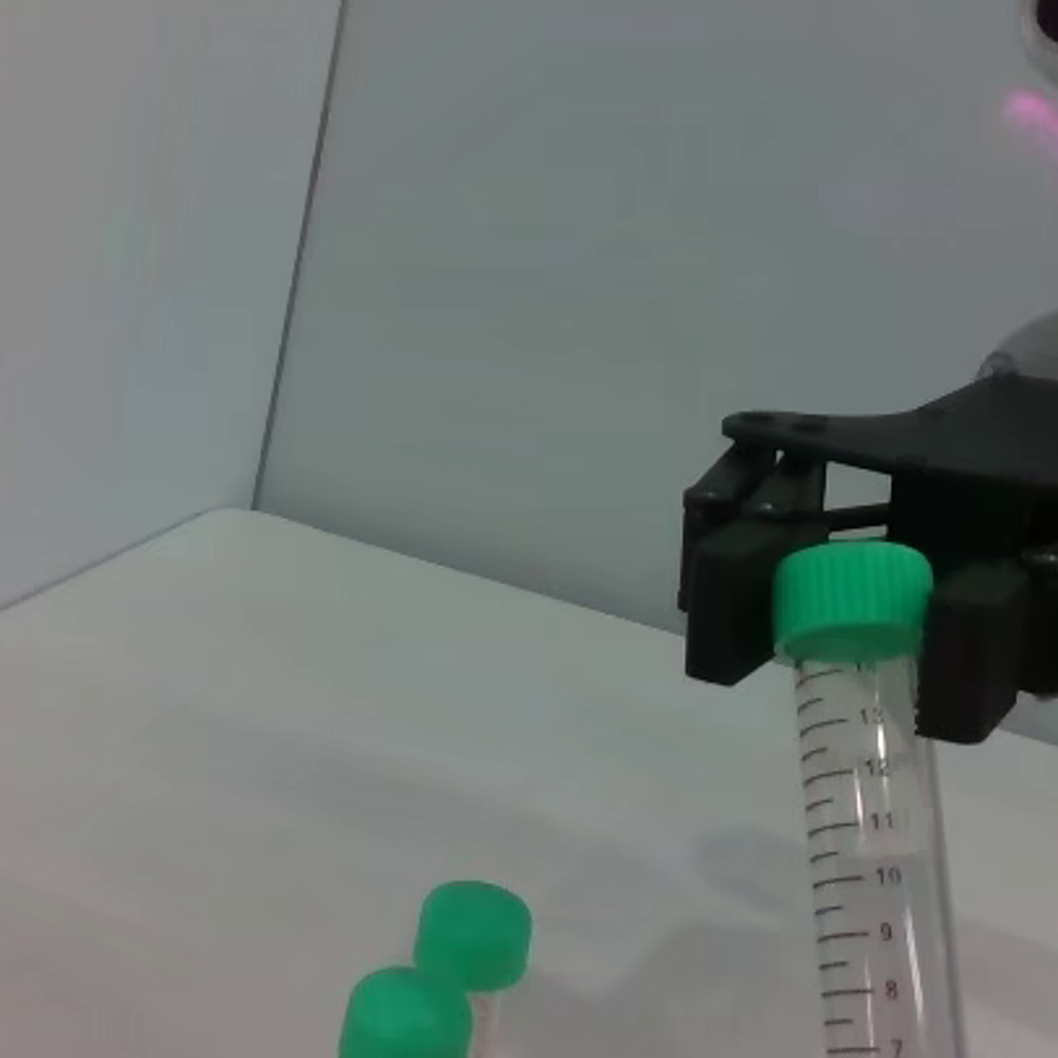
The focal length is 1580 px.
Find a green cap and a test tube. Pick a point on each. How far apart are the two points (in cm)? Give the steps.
Green cap: pixel (475, 923), depth ≈ 27.7 cm
Test tube: pixel (405, 1035), depth ≈ 24.5 cm
Gap in the image plane ≈ 1.3 cm
Depth gap = 27.7 − 24.5 = 3.2 cm
Distance = √(gap in the image plane² + depth gap²) = √(1.3² + 3.2²) = 3.5 cm
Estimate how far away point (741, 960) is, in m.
0.52
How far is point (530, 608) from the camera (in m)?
0.81
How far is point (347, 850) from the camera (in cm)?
53.4
